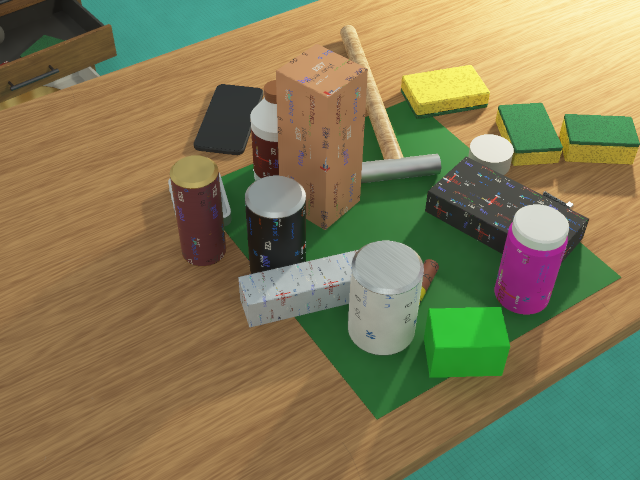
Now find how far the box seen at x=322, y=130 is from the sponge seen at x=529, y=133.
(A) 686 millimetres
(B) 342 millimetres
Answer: B
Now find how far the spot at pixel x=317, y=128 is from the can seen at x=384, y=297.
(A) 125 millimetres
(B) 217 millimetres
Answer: B
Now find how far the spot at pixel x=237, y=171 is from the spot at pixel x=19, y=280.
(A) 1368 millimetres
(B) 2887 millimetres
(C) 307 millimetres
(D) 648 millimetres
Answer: C
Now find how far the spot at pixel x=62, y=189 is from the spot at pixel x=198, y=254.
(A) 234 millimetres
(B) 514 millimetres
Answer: A
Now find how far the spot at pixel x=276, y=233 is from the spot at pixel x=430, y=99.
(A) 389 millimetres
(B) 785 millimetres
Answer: A
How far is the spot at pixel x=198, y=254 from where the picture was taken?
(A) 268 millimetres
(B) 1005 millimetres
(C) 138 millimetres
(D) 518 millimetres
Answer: B
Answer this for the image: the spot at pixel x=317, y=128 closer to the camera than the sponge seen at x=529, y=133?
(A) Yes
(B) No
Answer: A
